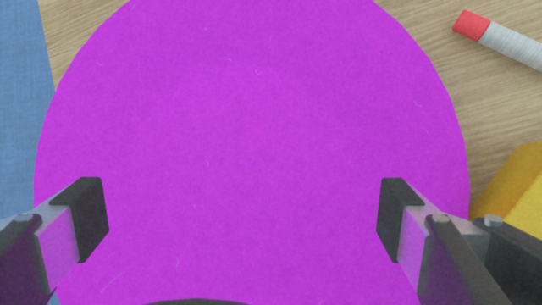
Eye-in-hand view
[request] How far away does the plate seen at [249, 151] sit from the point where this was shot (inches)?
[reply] 8.3
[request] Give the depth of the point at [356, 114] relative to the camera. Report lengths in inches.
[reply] 7.7
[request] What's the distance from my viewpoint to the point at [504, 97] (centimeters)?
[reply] 18.4
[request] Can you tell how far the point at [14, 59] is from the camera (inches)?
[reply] 10.4
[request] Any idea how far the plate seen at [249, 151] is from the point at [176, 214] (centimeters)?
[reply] 6.0
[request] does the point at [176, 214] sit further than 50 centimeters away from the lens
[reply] No
